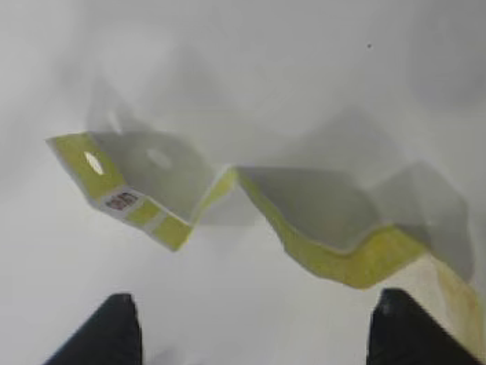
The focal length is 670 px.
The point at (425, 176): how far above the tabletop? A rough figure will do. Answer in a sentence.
Measured up from the tabletop, the point at (425, 176) is at 0 cm.
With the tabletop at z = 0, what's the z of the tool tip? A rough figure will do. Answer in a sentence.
To bring its tips level with the tabletop, the hand must descend 9 cm.
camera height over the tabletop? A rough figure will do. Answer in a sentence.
The camera is 21 cm above the tabletop.
